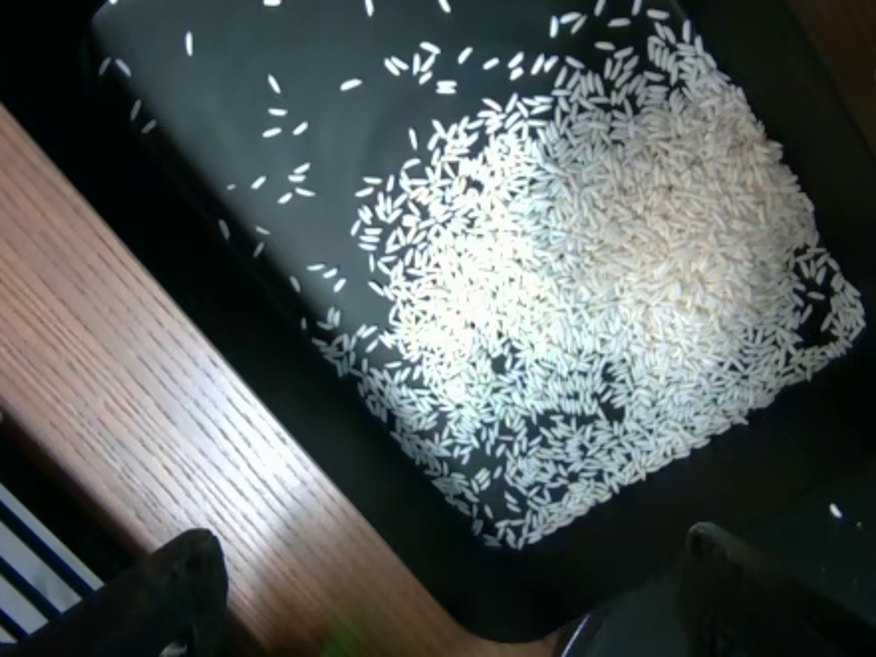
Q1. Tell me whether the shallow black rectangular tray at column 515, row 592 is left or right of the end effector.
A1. Right, no doubt.

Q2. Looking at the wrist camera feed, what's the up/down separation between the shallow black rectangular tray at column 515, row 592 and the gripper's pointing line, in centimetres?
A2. I'd say 12.5 cm down.

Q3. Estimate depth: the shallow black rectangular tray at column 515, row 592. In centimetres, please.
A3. About 24.6 cm from the camera.

